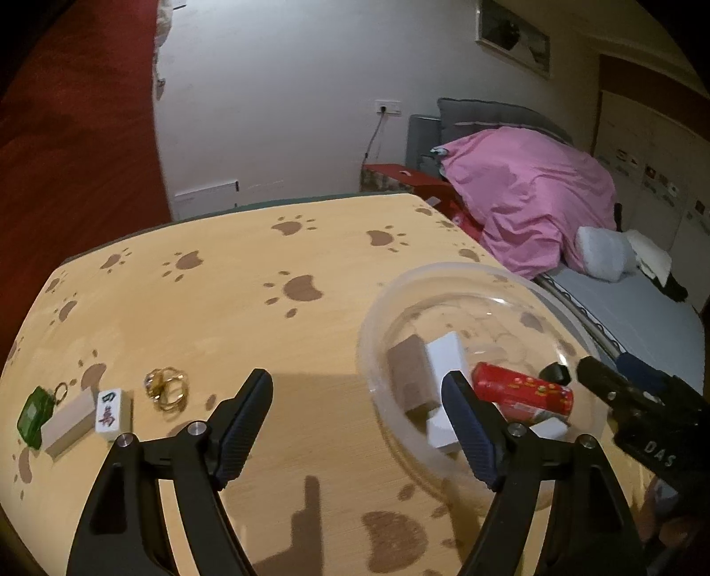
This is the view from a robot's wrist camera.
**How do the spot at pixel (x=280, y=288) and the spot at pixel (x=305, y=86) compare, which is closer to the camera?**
spot at pixel (x=280, y=288)

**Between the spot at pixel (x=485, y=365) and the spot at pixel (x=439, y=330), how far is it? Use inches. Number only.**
2.7

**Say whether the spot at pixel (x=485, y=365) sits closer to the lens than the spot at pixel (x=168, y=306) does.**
Yes.

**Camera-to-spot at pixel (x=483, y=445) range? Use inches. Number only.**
2.7

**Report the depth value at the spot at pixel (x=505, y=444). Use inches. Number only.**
2.6

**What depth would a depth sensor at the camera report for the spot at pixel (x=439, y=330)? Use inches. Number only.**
9.6

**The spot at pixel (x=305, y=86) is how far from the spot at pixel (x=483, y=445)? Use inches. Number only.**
66.4

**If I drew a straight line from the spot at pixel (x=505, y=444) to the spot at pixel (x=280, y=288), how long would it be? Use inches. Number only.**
9.8

